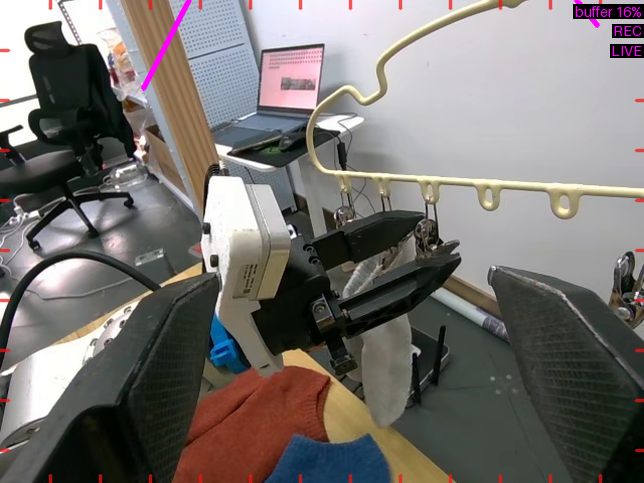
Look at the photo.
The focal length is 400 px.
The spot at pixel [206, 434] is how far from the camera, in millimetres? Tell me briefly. About 388 mm from the camera.
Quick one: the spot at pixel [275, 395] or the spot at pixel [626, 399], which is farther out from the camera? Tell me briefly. The spot at pixel [275, 395], by depth.
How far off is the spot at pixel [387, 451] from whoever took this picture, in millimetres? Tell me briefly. About 358 mm.
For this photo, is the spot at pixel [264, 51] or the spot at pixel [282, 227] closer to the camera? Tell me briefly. Looks like the spot at pixel [282, 227].
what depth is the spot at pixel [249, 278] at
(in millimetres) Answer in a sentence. I'd say 149 mm.
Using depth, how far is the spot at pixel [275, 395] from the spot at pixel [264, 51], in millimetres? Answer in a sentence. I get 1239 mm.
